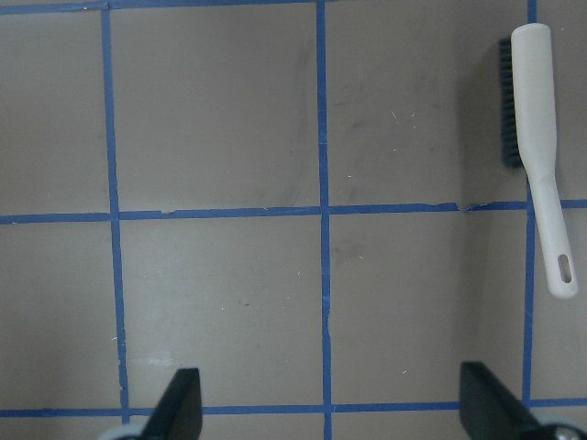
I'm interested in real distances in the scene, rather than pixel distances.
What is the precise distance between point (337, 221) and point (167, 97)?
23.8 centimetres

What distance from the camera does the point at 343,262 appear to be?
0.50m

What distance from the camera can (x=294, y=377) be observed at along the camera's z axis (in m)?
0.51

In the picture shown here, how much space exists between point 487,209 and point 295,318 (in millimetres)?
255

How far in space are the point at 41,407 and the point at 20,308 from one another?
0.409 ft

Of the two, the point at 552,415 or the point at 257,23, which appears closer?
the point at 257,23

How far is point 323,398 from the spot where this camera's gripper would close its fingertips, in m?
0.38

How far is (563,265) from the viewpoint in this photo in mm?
414

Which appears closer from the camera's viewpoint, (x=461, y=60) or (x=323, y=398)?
(x=461, y=60)

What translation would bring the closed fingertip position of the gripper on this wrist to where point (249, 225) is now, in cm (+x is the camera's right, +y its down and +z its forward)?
(-6.5, -5.3, 33.3)

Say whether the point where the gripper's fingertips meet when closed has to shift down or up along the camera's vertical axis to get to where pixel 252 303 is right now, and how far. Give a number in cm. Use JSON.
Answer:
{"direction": "down", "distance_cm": 3.9}

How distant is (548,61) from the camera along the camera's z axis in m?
0.43

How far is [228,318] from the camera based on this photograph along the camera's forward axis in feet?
1.65

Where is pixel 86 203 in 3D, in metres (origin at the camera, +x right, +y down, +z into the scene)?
(-0.241, -0.021, 0.493)

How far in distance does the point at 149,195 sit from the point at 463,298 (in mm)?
384

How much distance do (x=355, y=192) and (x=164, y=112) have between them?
0.771 ft

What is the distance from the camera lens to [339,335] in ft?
1.65

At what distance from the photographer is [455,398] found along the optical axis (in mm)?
508

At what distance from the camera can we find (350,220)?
492 mm

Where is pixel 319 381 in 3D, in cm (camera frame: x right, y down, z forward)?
(3.0, 19.2, 50.8)

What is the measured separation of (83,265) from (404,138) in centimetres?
40.1

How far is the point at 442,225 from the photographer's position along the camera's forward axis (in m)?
0.49

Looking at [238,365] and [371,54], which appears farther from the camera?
[238,365]

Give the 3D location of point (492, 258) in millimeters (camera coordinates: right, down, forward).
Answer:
(230, 43, 493)

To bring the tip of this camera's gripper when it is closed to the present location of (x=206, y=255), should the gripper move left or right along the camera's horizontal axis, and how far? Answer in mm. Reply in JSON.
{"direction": "left", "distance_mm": 115}
